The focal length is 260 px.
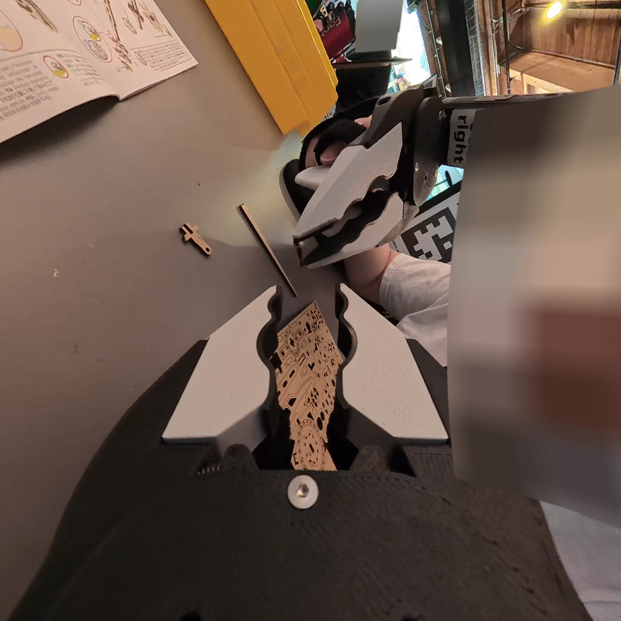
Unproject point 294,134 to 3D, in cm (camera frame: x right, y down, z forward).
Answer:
(-3.2, -34.0, 50.4)

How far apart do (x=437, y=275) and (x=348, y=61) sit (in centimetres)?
210.3

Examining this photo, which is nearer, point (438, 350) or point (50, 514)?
point (50, 514)

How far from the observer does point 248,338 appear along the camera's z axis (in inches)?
3.73

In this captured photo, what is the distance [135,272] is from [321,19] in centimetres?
236.7

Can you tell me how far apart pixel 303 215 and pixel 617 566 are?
1.185 ft

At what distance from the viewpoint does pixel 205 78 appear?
27.3 centimetres

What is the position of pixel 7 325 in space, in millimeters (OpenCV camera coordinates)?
(-106, 5, 91)

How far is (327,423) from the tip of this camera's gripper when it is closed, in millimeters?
136

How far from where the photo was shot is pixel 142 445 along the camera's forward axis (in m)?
0.062

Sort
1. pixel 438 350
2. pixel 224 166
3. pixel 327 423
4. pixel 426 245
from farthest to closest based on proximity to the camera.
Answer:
pixel 426 245, pixel 438 350, pixel 224 166, pixel 327 423

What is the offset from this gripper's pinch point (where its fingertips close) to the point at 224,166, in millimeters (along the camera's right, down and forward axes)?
(-81, -122, 95)

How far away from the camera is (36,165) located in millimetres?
114

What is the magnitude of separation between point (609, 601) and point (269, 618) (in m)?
0.338

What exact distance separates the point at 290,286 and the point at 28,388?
0.209 metres

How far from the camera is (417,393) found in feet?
0.242

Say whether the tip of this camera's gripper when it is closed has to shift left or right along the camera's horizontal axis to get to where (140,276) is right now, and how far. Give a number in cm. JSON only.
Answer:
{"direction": "left", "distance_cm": 9.0}

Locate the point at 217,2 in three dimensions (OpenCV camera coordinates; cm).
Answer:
(-11.9, -39.5, 33.4)

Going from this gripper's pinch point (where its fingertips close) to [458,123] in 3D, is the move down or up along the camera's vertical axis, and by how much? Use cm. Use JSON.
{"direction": "up", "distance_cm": 12.4}

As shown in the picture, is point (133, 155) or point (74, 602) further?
point (133, 155)

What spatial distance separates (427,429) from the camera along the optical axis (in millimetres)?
65

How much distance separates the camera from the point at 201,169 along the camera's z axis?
215mm

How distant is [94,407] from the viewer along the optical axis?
10.4cm

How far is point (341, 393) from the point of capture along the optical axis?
74 millimetres

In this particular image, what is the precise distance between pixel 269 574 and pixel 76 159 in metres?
0.184

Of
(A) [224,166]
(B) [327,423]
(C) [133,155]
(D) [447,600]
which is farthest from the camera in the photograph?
(A) [224,166]

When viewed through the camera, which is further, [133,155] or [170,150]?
[170,150]
